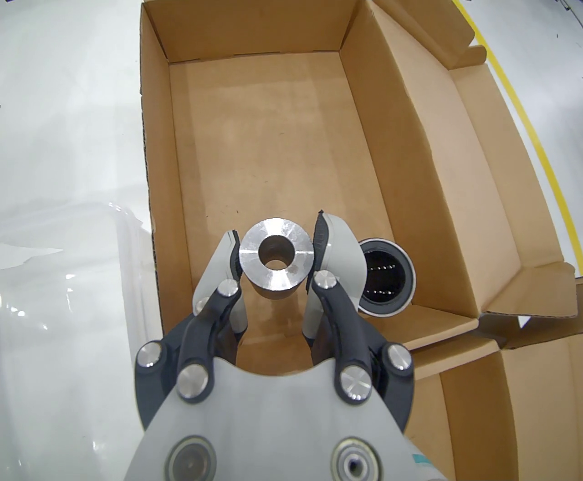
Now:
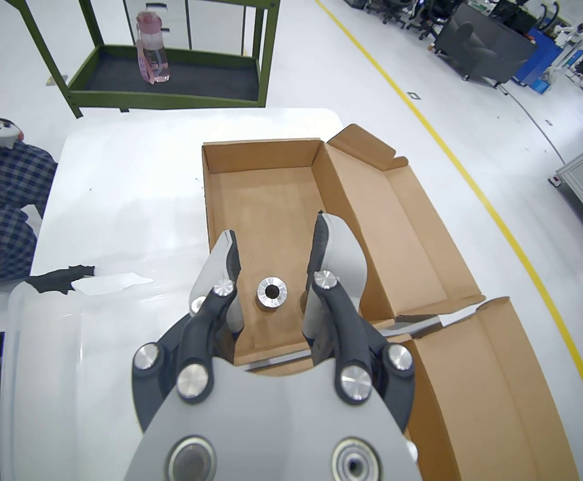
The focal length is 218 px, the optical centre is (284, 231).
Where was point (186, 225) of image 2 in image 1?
[133, 152]
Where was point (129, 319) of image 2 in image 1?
[58, 299]
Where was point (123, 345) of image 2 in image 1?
[56, 335]
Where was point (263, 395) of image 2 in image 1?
on the gripper
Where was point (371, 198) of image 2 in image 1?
[441, 105]
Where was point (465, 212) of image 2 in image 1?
hidden
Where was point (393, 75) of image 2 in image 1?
out of view
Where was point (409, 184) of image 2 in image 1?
[485, 93]
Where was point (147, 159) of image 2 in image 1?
[75, 49]
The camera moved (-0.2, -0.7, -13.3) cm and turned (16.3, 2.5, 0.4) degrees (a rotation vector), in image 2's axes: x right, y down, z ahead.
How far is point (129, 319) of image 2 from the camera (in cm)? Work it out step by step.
Match in image 1: (58, 299)
Lens distortion: too large to triangulate
Depth ≈ 28.0 cm
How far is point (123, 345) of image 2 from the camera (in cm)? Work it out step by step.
Match in image 1: (56, 335)
Lens distortion: too large to triangulate
Depth ≈ 26.6 cm
